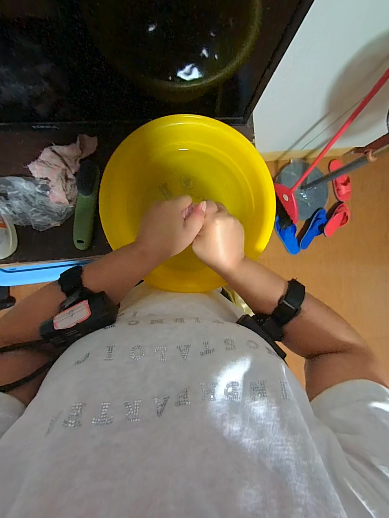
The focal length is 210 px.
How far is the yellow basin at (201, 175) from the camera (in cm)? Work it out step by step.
Edges: (188, 114), (188, 293)
True span: about 33.1 cm
Span in pixels = 293 - 114 = 179 px
Distance = focal length * true span / span in pixels = 210 * 33.1 / 179 = 38.8 cm
